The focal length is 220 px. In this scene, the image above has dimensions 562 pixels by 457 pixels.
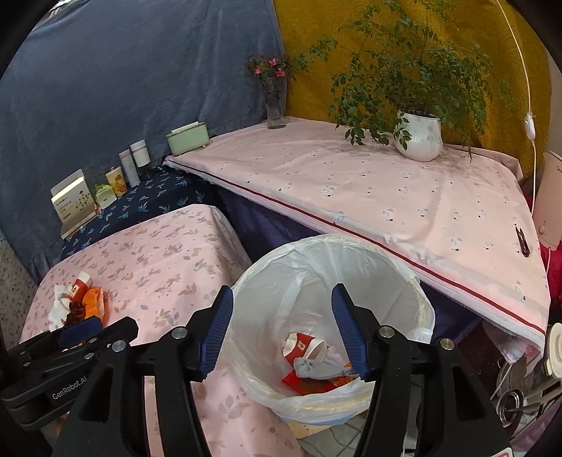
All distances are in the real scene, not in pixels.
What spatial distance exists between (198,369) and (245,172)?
1.653 ft

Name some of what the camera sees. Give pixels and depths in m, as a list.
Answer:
- lined trash bin (415,285): 0.235 m

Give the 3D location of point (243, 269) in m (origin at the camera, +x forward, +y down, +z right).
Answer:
(0.486, 0.075, -0.087)

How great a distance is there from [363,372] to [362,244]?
26.5cm

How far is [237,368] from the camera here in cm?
18.7

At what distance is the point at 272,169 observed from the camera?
0.532 meters

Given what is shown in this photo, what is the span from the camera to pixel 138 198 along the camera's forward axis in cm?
73.9

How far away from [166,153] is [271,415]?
115.8cm

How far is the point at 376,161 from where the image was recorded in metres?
0.525

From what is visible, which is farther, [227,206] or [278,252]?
[227,206]

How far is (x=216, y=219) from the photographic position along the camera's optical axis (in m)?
0.498

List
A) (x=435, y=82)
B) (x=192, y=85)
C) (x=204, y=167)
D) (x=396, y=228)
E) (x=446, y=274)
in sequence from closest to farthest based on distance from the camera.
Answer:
(x=446, y=274) < (x=396, y=228) < (x=435, y=82) < (x=204, y=167) < (x=192, y=85)

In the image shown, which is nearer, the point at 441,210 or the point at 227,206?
the point at 441,210

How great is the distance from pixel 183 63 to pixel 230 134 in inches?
19.04

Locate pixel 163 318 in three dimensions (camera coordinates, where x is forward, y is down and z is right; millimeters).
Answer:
(263, 118, -170)

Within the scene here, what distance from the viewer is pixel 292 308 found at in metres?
0.390

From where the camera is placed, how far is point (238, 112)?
1.077 meters

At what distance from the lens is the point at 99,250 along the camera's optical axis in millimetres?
421
